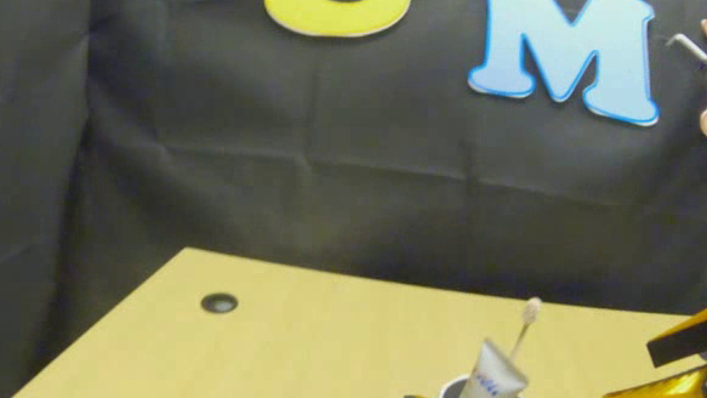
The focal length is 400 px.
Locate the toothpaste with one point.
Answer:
[491, 382]

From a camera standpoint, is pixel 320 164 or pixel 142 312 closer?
pixel 142 312

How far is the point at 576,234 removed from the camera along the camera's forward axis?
0.715 metres

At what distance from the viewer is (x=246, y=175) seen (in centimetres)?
82.0

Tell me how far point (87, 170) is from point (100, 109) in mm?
188

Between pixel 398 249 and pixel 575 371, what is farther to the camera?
pixel 398 249

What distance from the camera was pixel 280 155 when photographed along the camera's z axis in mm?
797

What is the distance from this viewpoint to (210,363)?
1.287 ft

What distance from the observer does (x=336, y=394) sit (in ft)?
1.237

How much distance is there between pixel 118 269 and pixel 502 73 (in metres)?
1.117

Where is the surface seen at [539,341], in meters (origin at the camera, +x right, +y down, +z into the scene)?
(0.303, 0.244, 0.529)

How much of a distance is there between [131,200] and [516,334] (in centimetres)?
93.8

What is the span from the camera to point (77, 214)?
32.50 inches

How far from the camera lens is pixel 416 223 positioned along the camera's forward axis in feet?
2.546

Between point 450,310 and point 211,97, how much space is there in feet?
2.256

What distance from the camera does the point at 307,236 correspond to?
825 mm

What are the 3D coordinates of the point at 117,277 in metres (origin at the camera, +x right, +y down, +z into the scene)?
(-0.683, 0.242, 0.951)

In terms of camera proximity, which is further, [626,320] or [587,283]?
[587,283]
